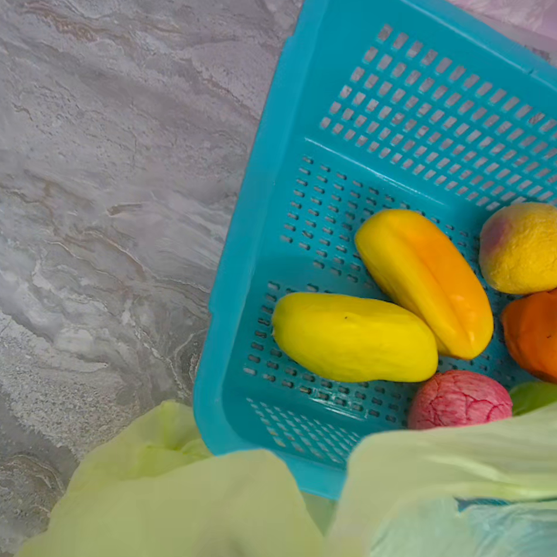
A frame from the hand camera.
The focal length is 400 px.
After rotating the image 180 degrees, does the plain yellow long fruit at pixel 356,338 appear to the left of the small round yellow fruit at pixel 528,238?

no

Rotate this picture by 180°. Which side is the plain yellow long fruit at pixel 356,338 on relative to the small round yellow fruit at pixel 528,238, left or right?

right

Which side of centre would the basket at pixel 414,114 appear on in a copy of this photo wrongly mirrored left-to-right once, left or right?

left

